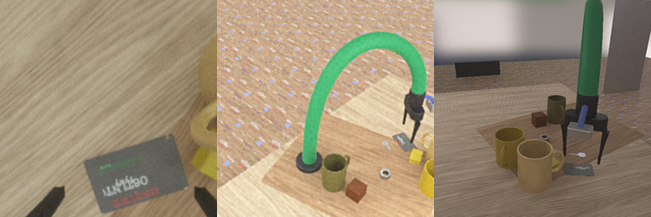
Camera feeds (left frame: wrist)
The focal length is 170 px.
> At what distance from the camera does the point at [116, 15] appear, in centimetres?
14.7 cm, roughly.
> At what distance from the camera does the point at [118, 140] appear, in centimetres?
15.2 cm, roughly.
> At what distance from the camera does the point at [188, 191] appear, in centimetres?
14.6 cm, roughly.
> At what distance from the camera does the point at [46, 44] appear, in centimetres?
15.6 cm, roughly.
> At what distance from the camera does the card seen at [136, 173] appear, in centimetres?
15.1 cm, roughly.
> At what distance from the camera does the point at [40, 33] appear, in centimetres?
15.6 cm, roughly.
